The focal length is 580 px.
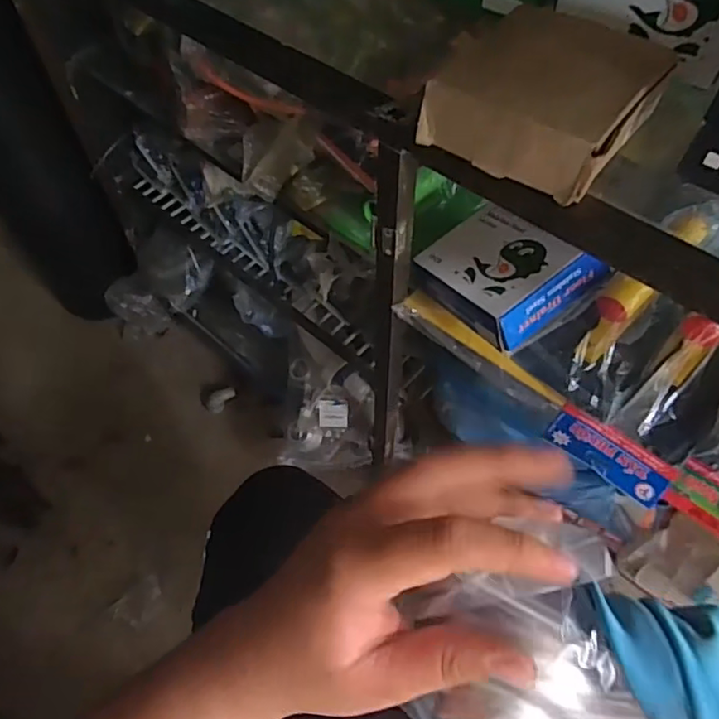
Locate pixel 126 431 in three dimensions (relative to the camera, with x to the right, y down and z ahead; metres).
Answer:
(-0.532, 0.161, 1.304)

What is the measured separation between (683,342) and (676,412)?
2.59 inches

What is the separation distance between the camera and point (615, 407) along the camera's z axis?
572 mm

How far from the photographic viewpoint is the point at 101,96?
3.280 ft

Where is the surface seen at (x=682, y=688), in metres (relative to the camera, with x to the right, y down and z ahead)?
(0.110, 0.113, 0.210)

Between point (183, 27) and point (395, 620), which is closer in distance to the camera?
point (395, 620)

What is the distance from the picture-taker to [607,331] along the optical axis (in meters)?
0.570

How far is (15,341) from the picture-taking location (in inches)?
60.10

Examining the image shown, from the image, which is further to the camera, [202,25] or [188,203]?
[188,203]

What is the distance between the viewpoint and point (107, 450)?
126.6cm

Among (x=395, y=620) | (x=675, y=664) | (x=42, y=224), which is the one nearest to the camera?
(x=675, y=664)

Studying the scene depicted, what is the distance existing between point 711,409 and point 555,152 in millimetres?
307

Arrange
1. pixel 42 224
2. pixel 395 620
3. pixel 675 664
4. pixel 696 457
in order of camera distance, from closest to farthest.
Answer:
pixel 675 664, pixel 395 620, pixel 696 457, pixel 42 224

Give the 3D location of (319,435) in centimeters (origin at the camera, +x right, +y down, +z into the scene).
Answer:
(-7.6, 13.5, 105.3)

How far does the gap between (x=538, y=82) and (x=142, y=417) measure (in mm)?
1174

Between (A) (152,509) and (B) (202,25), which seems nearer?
(B) (202,25)

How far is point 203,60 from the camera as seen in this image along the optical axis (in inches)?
25.88

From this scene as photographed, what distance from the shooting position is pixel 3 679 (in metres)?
1.035

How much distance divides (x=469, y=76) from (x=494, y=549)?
0.323 metres

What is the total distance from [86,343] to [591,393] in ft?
4.234

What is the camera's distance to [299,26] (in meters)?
0.648

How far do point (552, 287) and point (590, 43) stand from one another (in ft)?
0.681

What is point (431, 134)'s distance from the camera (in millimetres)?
430
